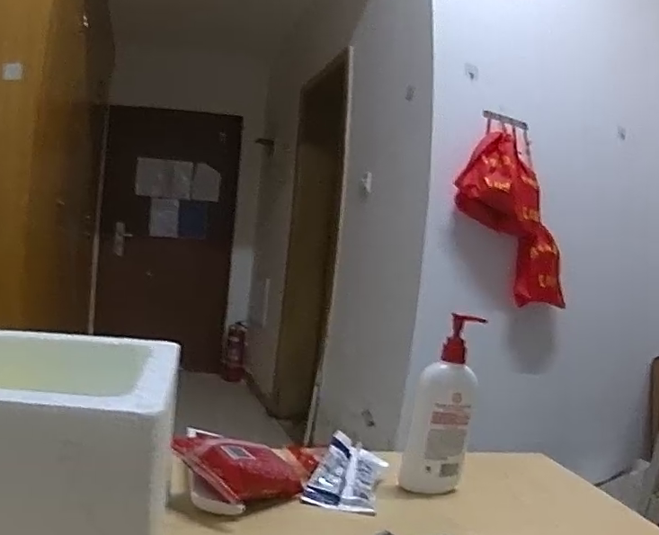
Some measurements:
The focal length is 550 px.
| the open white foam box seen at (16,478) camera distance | 21 centimetres |
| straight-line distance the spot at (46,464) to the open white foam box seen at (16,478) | 2 centimetres |
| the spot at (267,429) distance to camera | 301 centimetres |
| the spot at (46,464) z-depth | 22 centimetres |
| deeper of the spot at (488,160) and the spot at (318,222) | the spot at (318,222) |
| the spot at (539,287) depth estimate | 190 centimetres |
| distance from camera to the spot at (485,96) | 190 centimetres |
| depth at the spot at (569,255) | 205 centimetres |
